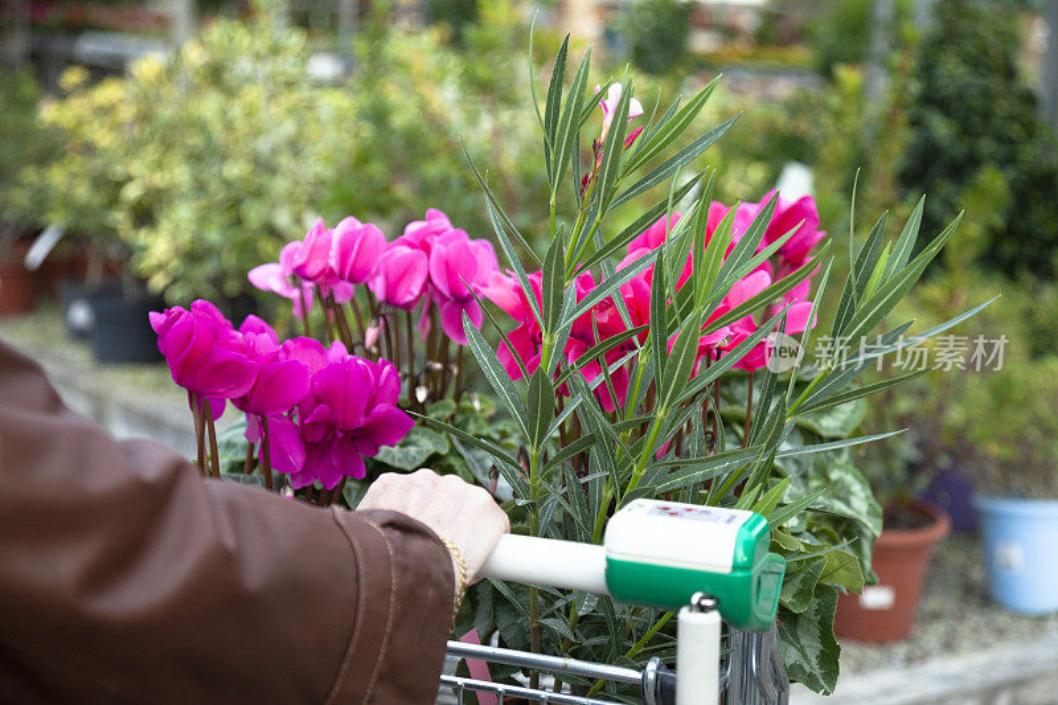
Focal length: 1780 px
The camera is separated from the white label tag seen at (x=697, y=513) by 974 millimetres.
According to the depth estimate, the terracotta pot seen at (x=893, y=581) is 2489 millimetres from the camera.
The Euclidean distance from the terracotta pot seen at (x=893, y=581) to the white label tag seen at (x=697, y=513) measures 1588 millimetres.
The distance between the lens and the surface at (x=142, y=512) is 921 millimetres.
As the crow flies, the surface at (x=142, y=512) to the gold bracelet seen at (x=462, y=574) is 195 millimetres.
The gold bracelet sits 1021 millimetres from the camera.
